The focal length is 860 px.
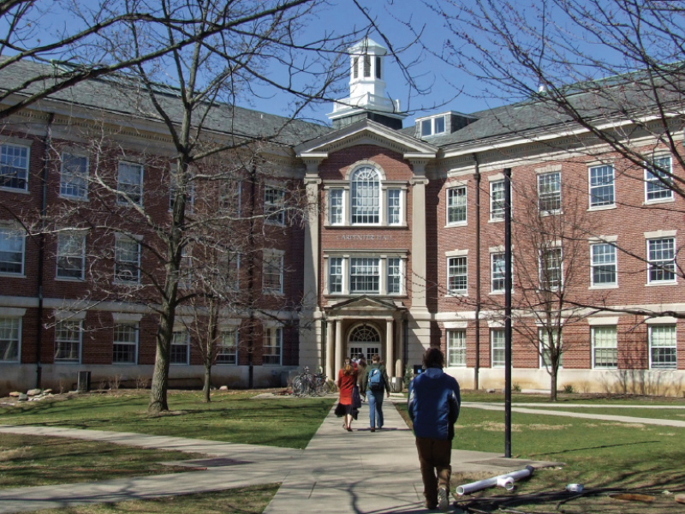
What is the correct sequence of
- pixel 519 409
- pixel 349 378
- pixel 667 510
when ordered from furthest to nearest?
pixel 519 409 → pixel 349 378 → pixel 667 510

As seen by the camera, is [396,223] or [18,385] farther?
[396,223]

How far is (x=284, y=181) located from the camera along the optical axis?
37793 millimetres

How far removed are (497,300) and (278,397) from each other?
36.7 ft

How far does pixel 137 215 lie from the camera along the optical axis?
1329 inches

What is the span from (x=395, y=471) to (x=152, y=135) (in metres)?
26.1

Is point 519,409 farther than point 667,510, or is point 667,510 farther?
point 519,409

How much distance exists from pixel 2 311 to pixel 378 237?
52.4ft

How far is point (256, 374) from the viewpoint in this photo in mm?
37471

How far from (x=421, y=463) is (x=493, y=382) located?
91.5 ft

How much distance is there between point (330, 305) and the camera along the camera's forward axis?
37310 millimetres

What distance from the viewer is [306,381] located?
3166cm

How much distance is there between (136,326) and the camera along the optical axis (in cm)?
3462

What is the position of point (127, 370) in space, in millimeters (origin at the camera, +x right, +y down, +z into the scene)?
(-8521, 4489, 33839)

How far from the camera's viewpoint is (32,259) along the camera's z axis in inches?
1266

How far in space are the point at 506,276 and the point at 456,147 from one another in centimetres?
2559

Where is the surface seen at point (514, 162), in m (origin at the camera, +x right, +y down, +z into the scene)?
(7.22, -3.98, 36.09)

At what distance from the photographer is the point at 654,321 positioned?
103ft

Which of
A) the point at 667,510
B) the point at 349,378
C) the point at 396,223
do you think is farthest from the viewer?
the point at 396,223

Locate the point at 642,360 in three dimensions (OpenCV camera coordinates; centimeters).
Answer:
(1119, 385, 3204)

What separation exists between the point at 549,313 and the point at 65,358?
59.2ft

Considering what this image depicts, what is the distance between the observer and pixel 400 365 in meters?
37.0

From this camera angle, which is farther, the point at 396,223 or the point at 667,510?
the point at 396,223
